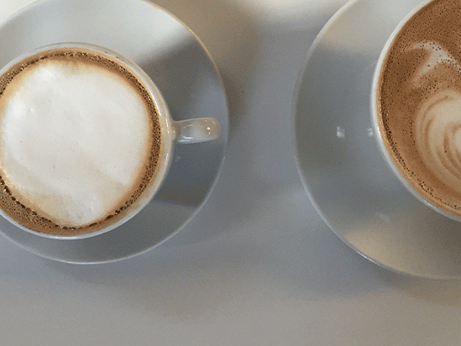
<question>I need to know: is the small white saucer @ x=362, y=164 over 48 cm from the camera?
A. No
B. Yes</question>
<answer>A</answer>
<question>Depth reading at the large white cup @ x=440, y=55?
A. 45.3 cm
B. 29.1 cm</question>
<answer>B</answer>
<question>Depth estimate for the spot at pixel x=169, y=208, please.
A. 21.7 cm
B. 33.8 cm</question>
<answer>B</answer>
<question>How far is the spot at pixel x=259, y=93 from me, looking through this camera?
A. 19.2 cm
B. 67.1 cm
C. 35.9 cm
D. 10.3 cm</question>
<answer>C</answer>
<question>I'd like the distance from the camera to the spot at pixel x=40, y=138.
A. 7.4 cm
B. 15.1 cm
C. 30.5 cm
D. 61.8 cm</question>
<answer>C</answer>
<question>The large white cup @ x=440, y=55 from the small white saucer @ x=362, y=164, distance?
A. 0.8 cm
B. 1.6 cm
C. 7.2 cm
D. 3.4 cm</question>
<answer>C</answer>
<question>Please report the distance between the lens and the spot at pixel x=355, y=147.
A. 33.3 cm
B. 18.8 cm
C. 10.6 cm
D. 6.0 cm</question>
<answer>A</answer>
